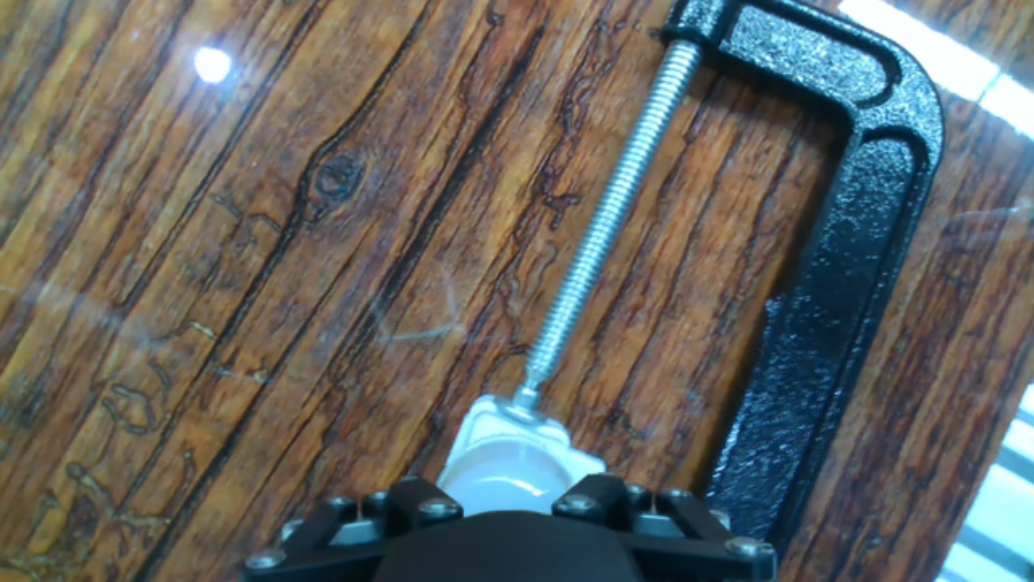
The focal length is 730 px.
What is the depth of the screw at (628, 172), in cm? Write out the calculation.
Actual span ≈ 17.1 cm
Opposite edges: (519, 408), (689, 43)
Span in the image = sqrt((689 - 519)^2 + (408 - 43)^2) = 403 px
Depth = focal length * actual span / span in the image = 730 * 17.1 / 403 = 31.0 cm
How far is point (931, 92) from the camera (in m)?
0.319
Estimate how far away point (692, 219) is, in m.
0.332
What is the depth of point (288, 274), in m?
0.332
